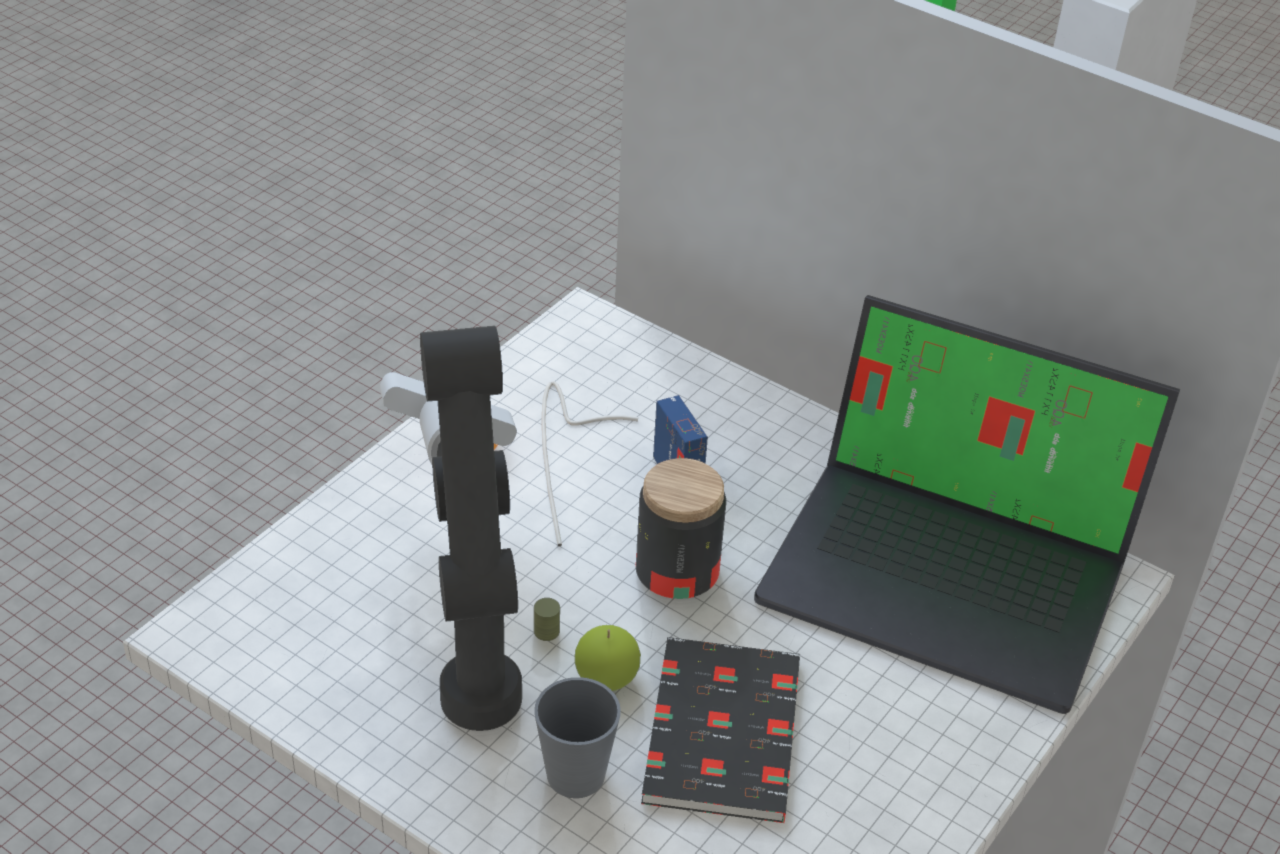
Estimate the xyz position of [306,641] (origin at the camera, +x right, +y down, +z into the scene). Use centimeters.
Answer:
(-33.3, 21.4, 182.3)

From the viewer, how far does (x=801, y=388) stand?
2273 millimetres

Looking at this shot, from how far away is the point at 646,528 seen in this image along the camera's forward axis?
183.6 cm

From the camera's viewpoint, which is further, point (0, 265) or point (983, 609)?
point (0, 265)

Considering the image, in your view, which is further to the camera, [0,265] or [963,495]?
[0,265]

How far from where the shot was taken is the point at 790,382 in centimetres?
227.9

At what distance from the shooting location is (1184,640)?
3.103 meters

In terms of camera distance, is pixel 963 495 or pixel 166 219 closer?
pixel 963 495

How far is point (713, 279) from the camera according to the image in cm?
226.4

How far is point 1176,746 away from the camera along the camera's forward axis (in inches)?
115.42

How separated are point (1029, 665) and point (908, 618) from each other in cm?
12.9

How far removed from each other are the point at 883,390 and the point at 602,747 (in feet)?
1.804

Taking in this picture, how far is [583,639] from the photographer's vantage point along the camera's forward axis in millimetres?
1772

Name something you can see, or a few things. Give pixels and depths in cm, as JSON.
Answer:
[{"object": "laptop", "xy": [973, 503], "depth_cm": 197.6}, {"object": "cylinder", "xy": [546, 619], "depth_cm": 181.4}]

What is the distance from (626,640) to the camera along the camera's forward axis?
176.6cm

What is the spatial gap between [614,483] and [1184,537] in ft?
2.094

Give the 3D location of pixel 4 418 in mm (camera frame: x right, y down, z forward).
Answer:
(-1186, -16, 3402)

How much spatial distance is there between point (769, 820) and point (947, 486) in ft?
1.554
